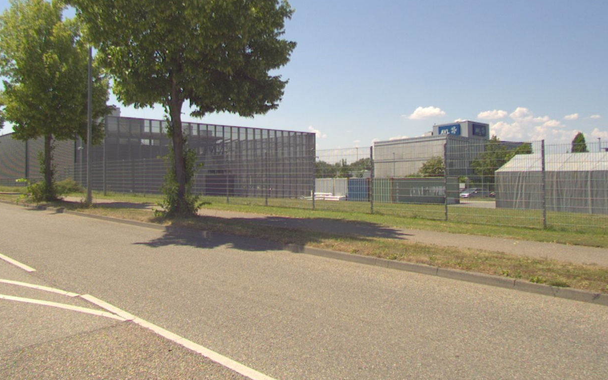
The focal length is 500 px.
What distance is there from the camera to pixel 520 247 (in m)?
9.35

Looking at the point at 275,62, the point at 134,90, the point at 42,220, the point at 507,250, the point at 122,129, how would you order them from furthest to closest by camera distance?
the point at 122,129 → the point at 42,220 → the point at 134,90 → the point at 275,62 → the point at 507,250

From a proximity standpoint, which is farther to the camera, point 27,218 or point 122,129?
point 122,129

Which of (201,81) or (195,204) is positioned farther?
(195,204)

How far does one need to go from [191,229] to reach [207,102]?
3.25 m

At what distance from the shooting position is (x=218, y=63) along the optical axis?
12.4m

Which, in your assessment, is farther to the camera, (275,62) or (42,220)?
(42,220)

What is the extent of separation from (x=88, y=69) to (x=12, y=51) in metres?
3.06

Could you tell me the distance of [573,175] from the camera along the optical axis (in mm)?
34323

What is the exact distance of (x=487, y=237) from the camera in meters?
10.8

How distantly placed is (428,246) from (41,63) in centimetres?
1725

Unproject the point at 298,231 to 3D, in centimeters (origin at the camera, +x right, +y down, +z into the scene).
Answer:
(-14, 86, 1099)

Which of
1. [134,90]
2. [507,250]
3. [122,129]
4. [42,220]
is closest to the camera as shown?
[507,250]

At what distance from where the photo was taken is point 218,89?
40.4ft

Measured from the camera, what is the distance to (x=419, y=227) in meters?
12.7

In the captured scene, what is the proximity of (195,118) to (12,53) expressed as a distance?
9473 millimetres

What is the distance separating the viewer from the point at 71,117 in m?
18.9

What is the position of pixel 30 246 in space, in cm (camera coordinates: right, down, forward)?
(-560, 113, 983)

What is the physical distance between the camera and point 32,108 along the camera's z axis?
774 inches

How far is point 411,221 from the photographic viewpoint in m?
14.0

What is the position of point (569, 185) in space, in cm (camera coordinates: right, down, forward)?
(1755, -36, 3454)

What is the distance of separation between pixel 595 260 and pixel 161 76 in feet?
35.4

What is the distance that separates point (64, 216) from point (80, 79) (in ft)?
18.1
